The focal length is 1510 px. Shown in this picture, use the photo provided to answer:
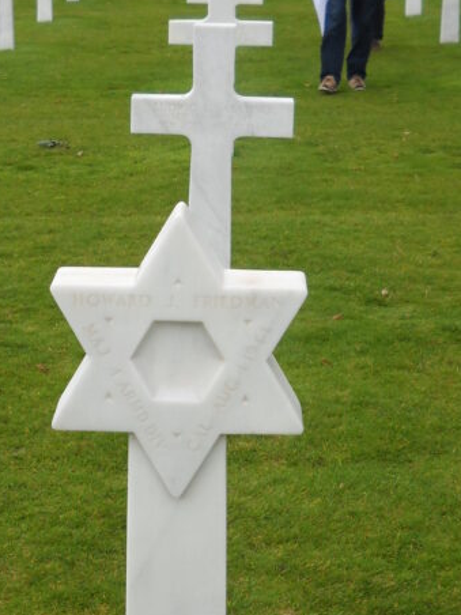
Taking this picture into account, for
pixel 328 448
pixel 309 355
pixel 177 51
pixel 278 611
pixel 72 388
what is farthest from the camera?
pixel 177 51

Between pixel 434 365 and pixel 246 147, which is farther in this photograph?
pixel 246 147

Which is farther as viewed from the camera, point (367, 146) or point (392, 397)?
point (367, 146)

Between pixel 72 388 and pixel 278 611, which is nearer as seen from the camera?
pixel 72 388

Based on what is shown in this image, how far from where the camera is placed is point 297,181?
8.72 metres

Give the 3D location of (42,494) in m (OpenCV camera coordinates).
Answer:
(-0.56, 0.56, 4.51)

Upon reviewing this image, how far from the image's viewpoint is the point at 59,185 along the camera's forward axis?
340 inches

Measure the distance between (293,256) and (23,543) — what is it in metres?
3.16

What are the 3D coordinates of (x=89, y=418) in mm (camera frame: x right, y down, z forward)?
(-259, 203, 2752)

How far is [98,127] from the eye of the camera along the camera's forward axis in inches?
413

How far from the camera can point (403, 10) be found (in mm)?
18113

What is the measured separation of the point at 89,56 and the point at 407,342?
8755 mm

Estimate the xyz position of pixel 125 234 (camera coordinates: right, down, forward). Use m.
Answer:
(-0.51, -0.36, 7.43)

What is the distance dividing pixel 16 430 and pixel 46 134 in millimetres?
5509

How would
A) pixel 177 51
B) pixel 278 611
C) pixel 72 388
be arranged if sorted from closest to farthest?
pixel 72 388, pixel 278 611, pixel 177 51

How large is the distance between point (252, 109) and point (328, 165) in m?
3.22

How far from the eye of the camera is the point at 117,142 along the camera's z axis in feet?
32.7

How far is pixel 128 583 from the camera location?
9.20ft

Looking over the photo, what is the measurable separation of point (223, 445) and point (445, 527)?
1.73 m

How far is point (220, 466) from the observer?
2784 mm

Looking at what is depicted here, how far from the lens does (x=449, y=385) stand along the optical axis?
5.50 metres

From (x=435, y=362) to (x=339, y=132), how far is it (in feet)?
15.3

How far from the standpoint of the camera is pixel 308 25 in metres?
16.2
